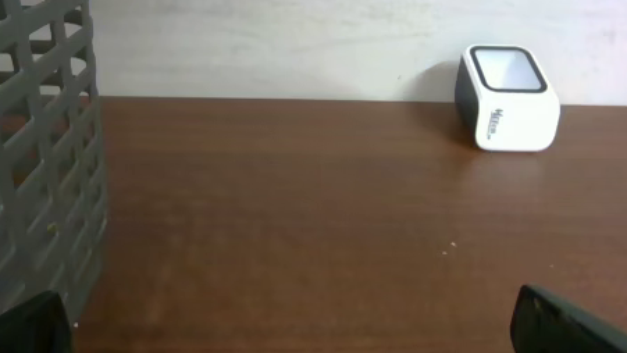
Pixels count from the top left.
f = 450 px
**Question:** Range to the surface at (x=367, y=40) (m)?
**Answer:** 0.582

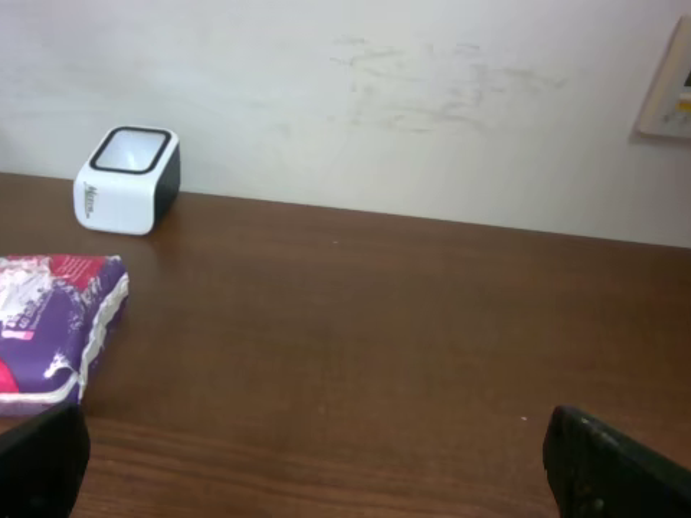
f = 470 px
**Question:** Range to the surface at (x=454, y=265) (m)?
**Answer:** 0.530

